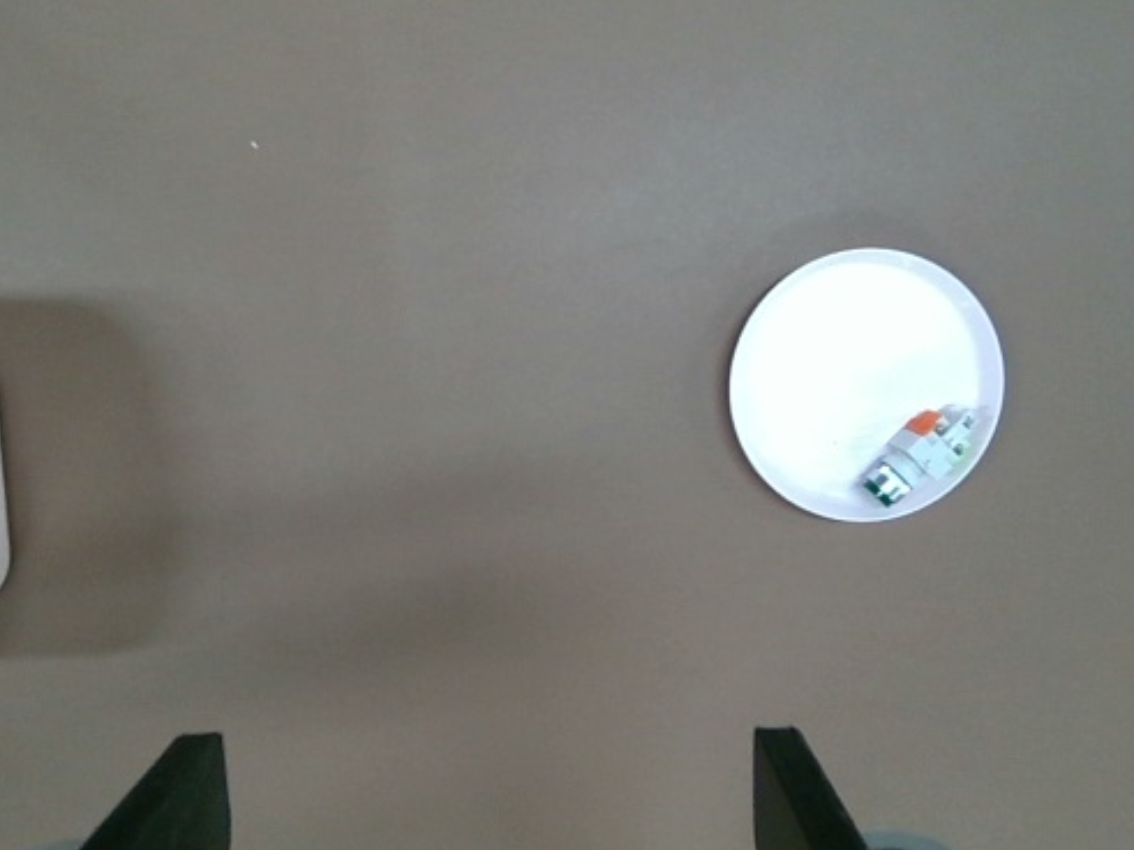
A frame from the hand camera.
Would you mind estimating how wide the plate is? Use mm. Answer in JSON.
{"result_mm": 186}
